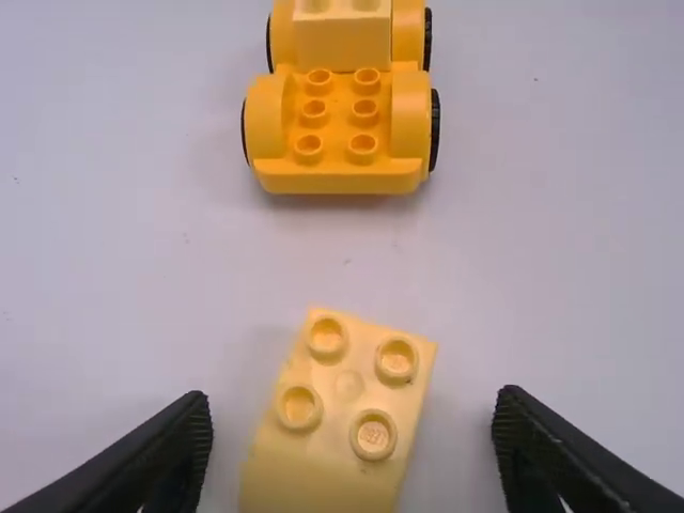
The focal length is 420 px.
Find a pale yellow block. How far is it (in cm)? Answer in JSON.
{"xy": [351, 401], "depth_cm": 8.9}
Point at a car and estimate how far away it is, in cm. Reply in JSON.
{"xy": [342, 175], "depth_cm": 12.3}
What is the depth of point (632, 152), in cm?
14.8
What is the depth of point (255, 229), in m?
0.139
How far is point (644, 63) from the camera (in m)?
0.172
